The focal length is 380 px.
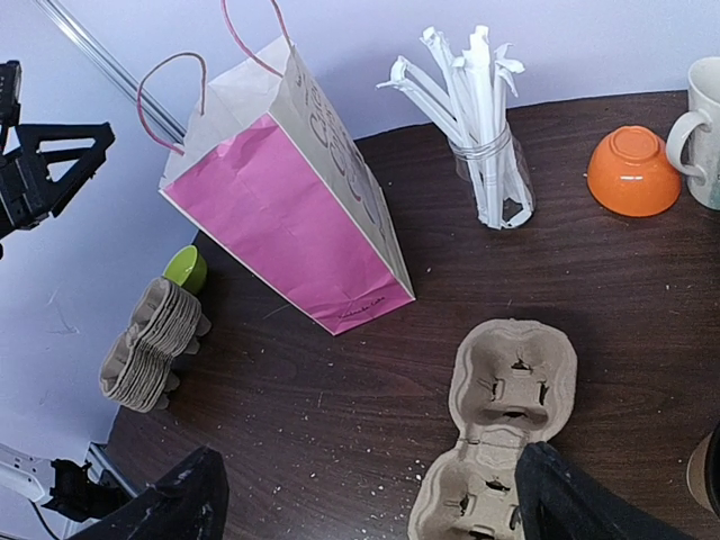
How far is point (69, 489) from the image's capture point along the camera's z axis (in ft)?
1.243

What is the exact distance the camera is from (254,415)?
1.484 feet

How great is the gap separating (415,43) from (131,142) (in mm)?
651

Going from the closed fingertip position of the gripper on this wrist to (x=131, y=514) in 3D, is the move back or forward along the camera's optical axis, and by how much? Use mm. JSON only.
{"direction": "back", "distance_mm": 36}

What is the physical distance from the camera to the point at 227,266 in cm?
67.0

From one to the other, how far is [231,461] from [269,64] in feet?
1.560

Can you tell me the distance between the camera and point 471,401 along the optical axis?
308 mm

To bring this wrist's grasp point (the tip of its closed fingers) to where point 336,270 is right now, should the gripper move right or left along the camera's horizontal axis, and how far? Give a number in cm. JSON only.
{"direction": "left", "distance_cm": 2.9}

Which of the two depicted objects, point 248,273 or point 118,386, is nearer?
point 118,386

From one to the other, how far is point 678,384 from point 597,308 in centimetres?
10.9

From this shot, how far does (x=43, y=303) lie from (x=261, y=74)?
0.621 m

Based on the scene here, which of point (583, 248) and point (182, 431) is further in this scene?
point (182, 431)

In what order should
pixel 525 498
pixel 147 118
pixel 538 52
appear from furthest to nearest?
pixel 147 118, pixel 538 52, pixel 525 498

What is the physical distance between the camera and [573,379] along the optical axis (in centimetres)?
26.1

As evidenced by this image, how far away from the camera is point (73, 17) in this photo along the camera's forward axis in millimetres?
543

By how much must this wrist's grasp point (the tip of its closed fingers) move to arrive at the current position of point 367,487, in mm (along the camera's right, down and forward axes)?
(0, 163, 242)

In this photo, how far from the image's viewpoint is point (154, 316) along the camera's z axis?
498 millimetres

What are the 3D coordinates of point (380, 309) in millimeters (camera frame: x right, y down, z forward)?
(17, 49, 432)

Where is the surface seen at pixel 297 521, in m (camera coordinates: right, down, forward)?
(-0.073, 0.274, 0.344)

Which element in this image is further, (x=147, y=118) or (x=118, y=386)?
(x=147, y=118)

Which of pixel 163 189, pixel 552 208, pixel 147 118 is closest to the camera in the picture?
pixel 163 189

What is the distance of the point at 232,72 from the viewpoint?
377 millimetres

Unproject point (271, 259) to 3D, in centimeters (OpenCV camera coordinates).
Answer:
(-8.6, -0.7, 34.1)

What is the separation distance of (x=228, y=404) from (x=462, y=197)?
16.66 inches

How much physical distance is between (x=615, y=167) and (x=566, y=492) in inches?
14.92

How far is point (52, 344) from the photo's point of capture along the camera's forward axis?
57.3 centimetres

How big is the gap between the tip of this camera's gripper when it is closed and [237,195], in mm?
244
